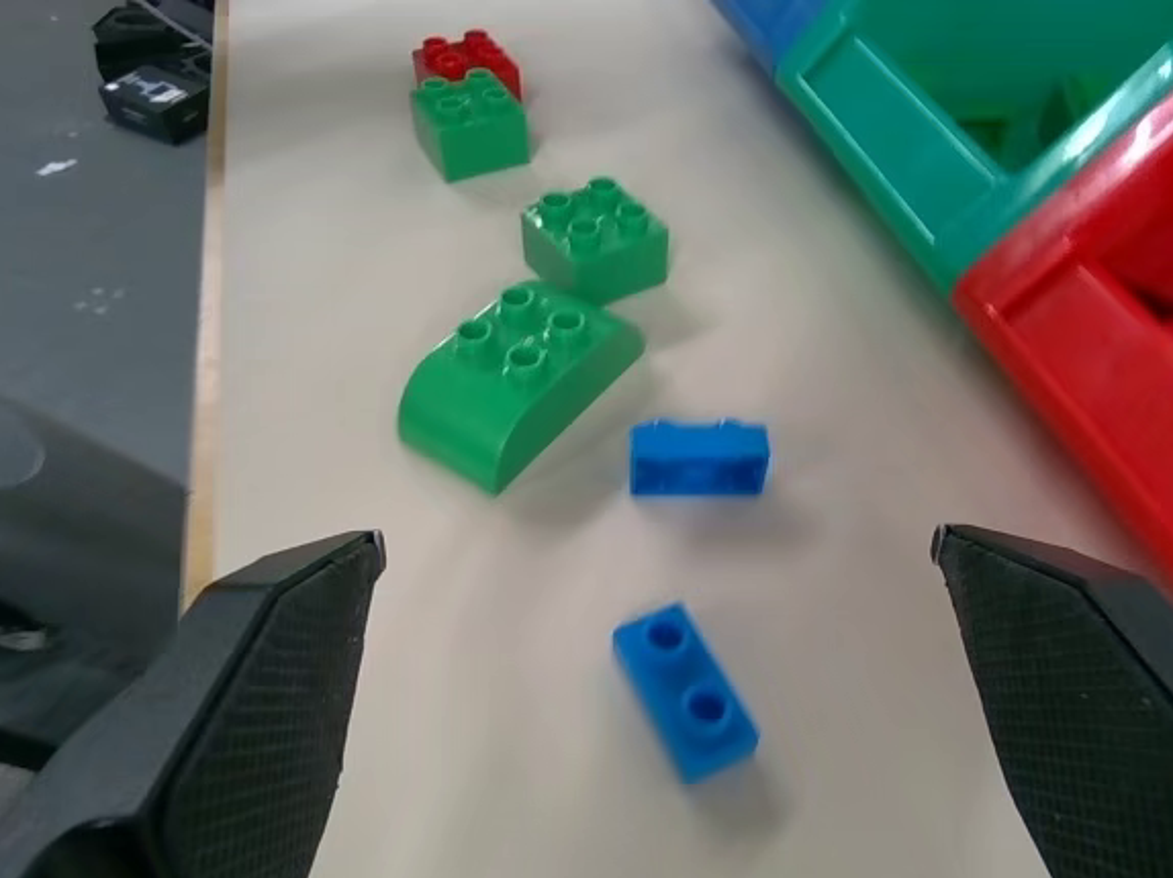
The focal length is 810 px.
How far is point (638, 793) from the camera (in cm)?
15.1
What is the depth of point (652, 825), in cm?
14.7
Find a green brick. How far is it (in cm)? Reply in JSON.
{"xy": [499, 388], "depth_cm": 18.7}
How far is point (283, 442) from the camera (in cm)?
21.0
